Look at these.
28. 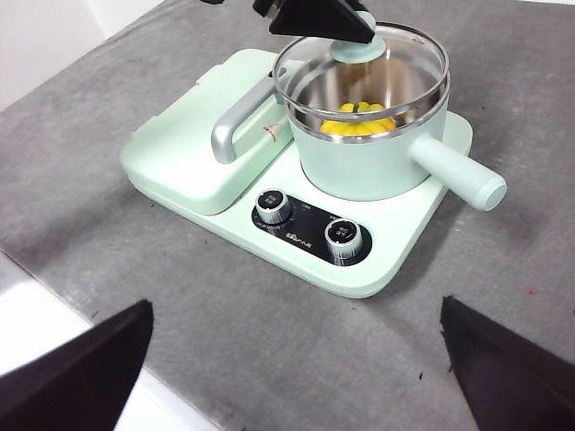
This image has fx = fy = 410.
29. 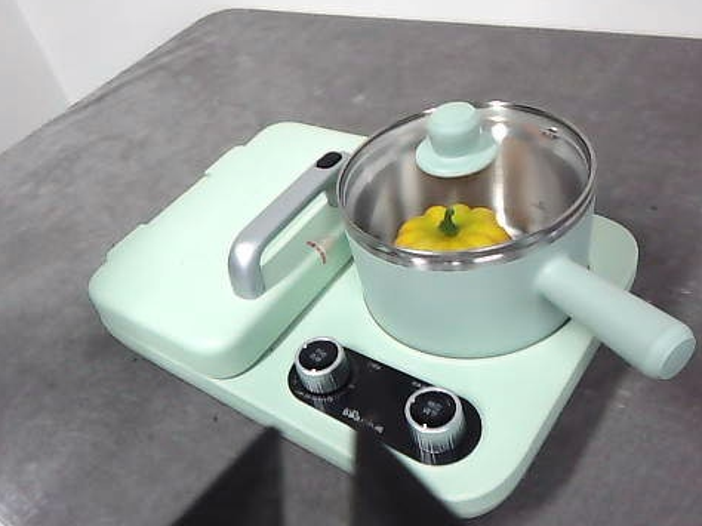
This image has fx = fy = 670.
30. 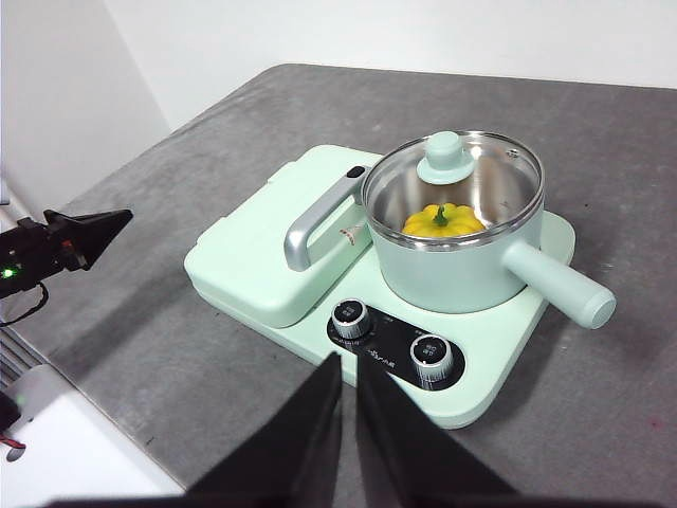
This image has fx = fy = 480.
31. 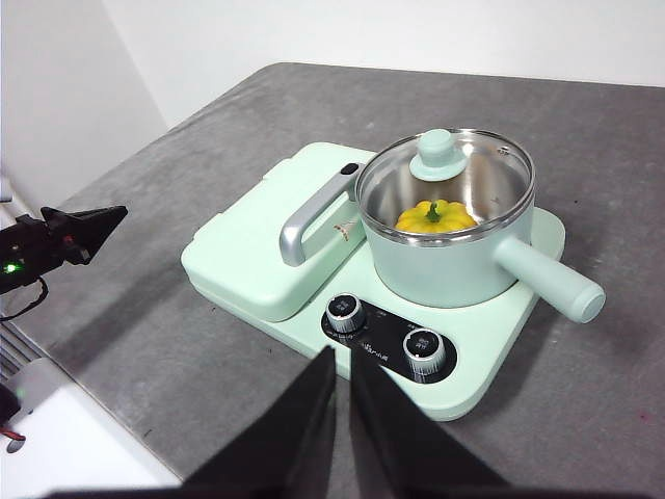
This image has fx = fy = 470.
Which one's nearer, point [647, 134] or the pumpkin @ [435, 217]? The pumpkin @ [435, 217]
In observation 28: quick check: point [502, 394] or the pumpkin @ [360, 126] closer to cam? Point [502, 394]
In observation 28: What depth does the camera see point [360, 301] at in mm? About 410 millimeters
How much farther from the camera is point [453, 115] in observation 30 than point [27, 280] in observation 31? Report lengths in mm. 290 millimeters
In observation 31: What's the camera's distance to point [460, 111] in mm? About 769 millimeters
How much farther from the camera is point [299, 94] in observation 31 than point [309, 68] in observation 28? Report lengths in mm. 539 millimeters
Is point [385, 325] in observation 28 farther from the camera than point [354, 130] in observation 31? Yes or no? No
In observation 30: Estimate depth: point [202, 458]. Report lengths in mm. About 444 millimeters
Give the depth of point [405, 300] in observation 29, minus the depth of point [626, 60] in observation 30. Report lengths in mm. -292 millimeters
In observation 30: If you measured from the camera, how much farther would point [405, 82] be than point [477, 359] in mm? About 513 millimeters
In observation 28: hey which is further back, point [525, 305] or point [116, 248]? Point [116, 248]
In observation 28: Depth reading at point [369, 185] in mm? About 397 millimeters
